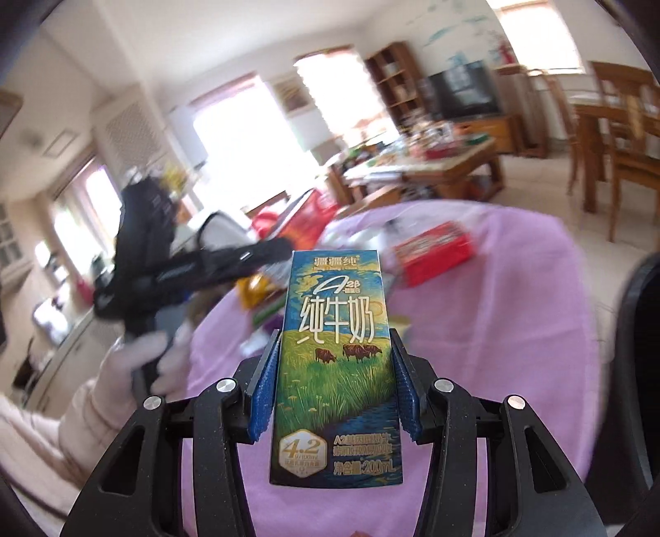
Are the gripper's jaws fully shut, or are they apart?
The jaws are apart, gripping a carton between them.
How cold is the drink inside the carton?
Can't tell from the photo.
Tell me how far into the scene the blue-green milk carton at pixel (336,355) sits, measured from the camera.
roughly 10.3 cm
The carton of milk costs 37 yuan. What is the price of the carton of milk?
The carton of milk costs 37 yuan.
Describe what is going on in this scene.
A black gripper holds a printed milk carton in front of a round table covered with a purple cloth. A gloved hand holds another black device on the left, and various packages lie on the table. Behind it is a bright room with windows, wooden furniture and a television.
